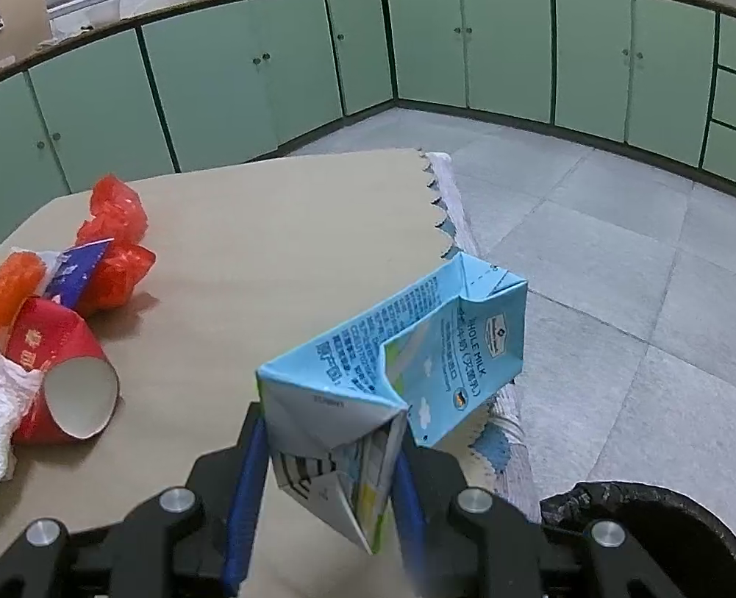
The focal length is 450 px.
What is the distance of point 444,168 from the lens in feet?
1.392

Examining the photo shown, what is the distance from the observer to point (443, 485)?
0.279 feet

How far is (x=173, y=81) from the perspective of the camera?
1429mm

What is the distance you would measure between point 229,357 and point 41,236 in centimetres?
37.8

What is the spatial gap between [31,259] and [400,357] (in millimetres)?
253

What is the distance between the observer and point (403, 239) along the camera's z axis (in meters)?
0.332

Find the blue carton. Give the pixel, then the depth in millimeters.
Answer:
[398, 354], 131 millimeters

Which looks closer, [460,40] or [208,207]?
[208,207]

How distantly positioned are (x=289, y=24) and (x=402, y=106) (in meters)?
0.886

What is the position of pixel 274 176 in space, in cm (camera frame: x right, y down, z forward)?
(-9.7, -12.9, 45.7)

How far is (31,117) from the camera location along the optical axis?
1083 mm

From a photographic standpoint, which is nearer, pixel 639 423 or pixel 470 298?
pixel 470 298

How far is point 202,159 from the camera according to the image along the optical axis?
1666 mm

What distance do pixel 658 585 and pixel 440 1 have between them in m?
2.355

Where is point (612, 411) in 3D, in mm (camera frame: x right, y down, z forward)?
(478, 213, 766)

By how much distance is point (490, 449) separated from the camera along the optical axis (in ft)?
0.628

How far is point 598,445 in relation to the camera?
71.3 centimetres

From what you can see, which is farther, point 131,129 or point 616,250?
point 131,129

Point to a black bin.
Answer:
[692,531]
